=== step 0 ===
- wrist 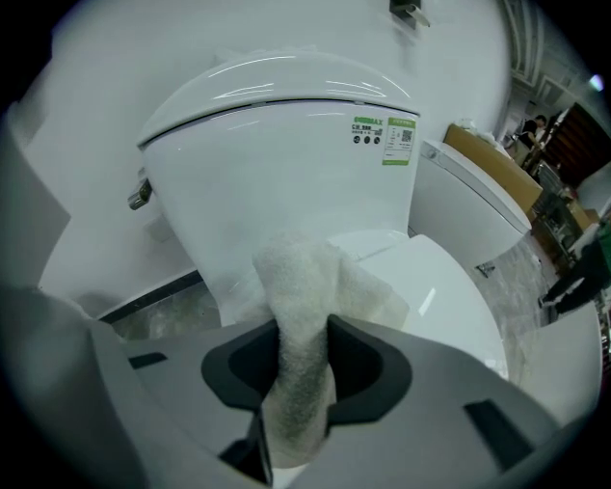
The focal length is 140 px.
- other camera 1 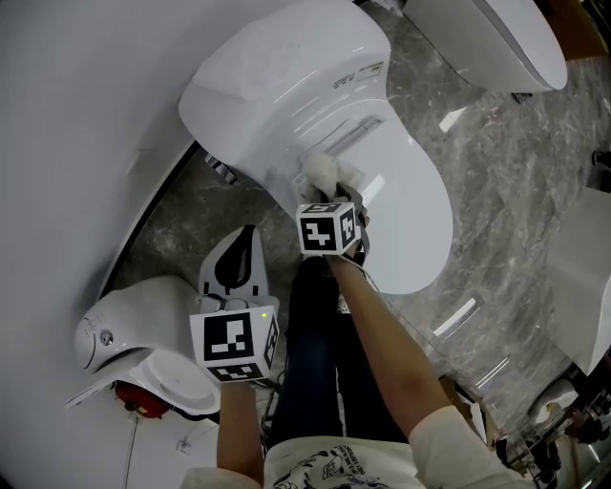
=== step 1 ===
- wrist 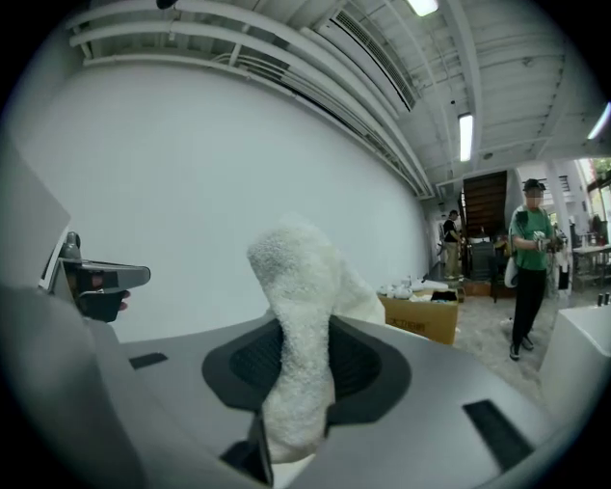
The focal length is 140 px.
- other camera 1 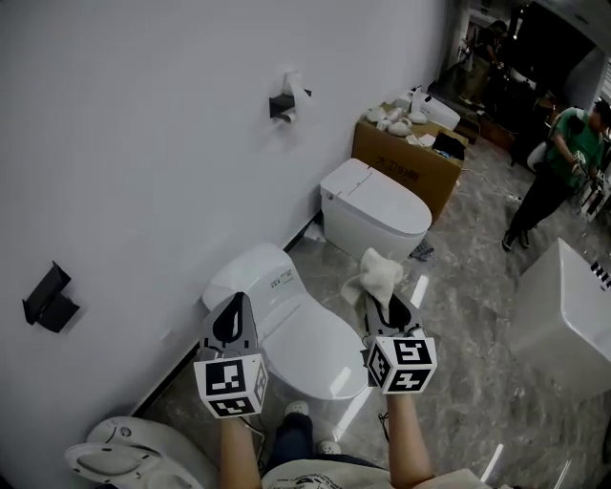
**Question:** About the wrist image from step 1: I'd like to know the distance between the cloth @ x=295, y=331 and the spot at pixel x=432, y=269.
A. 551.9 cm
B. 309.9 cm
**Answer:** A

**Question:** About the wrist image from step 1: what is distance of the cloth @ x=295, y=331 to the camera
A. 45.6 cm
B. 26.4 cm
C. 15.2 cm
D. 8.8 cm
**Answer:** D

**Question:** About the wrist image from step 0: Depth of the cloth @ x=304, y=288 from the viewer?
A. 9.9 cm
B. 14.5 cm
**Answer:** A

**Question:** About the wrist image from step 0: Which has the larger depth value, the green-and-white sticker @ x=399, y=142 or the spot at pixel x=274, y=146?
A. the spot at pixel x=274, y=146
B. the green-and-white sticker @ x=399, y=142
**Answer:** B

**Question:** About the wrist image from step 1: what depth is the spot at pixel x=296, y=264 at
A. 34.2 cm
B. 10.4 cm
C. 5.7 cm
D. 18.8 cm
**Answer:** B

